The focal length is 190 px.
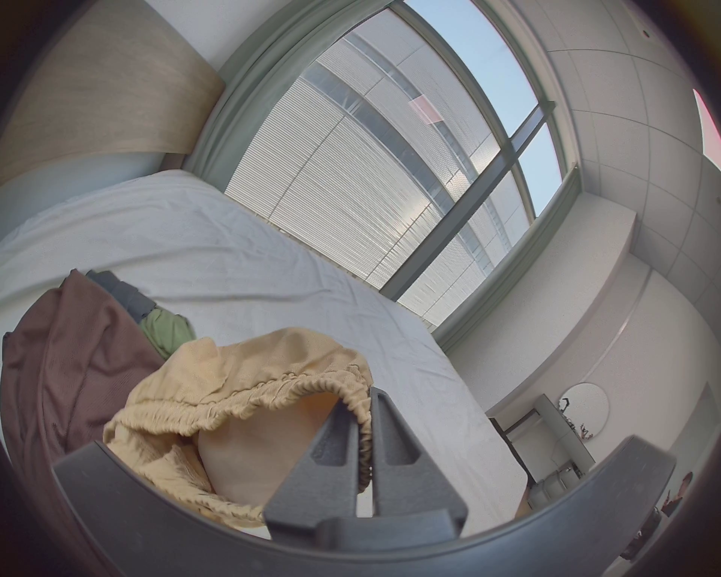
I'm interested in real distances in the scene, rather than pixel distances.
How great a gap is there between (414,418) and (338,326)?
0.387 metres

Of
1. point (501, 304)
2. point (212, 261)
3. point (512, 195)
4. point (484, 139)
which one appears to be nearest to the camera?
point (212, 261)

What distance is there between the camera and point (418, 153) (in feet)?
3.641

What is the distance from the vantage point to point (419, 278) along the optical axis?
154.6 cm

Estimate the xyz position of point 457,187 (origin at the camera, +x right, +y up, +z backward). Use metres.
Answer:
(0.759, 0.789, -1.319)

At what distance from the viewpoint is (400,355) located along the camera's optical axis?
0.806 m

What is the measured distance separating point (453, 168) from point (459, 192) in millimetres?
204

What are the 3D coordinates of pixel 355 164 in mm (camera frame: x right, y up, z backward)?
(-30, 746, -1052)

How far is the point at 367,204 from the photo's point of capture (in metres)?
1.205

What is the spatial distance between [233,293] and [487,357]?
85.33 inches

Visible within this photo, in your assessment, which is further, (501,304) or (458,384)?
(501,304)

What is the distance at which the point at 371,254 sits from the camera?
4.635 feet

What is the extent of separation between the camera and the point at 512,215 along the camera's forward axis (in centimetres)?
151.7

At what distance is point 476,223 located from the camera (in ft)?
4.706

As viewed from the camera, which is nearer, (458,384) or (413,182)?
(458,384)

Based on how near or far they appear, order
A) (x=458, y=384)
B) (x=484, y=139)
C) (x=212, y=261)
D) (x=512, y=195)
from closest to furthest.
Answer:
(x=212, y=261)
(x=458, y=384)
(x=484, y=139)
(x=512, y=195)

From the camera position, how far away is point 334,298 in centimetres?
82.2

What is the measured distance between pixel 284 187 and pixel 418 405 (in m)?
1.234

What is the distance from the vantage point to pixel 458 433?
57.9cm

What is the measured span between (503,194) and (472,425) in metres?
1.781

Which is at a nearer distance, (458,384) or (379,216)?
(458,384)

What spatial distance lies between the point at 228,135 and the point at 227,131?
0.019 m

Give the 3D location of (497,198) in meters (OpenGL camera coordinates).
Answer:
(1.195, 0.781, -1.383)
